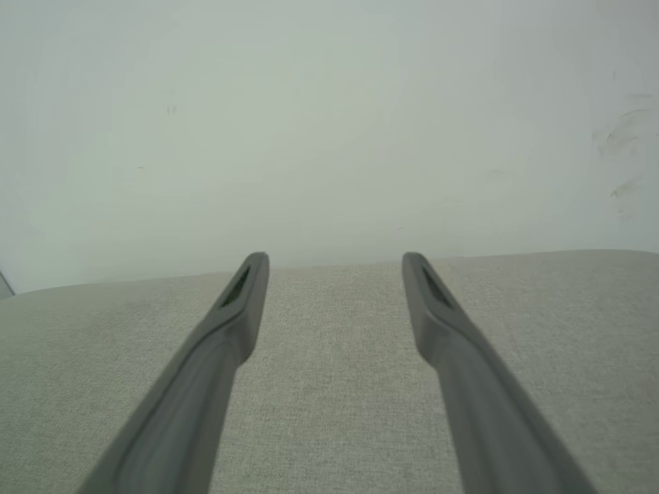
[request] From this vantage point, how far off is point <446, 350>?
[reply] approximately 78mm
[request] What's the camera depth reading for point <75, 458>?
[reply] approximately 246mm
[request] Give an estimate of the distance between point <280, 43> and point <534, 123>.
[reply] approximately 416mm
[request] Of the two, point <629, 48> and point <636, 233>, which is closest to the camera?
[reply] point <629, 48>
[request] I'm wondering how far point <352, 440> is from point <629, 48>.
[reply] approximately 622mm
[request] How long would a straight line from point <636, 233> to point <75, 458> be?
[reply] approximately 800mm
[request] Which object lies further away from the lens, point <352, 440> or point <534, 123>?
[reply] point <534, 123>
